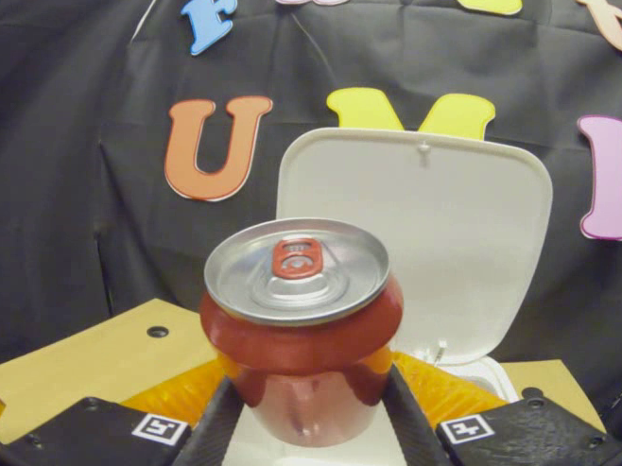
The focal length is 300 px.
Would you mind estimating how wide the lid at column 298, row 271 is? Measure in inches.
2.2 inches.
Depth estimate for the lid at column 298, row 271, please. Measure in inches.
3.5 inches.
